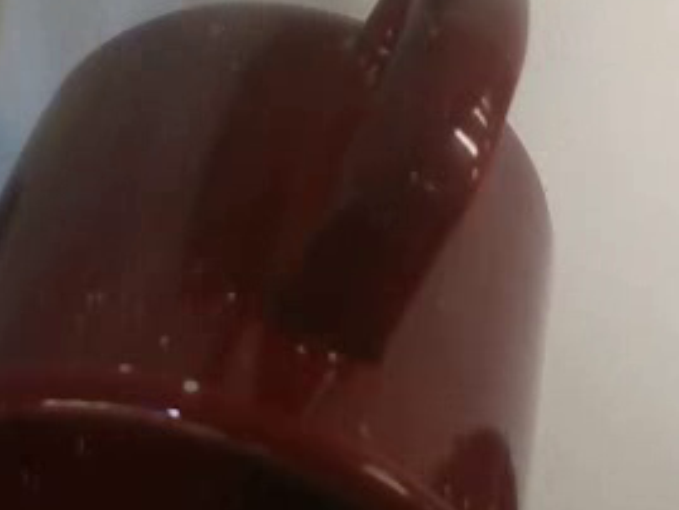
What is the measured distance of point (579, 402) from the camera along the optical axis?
13.01 inches

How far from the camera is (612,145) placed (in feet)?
1.024

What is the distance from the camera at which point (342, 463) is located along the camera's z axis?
0.145 m

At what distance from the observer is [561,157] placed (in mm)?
313

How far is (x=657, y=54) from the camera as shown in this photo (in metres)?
0.307

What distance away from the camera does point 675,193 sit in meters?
0.316

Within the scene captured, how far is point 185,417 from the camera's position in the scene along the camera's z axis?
14.1 centimetres

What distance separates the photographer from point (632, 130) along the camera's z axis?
312 mm
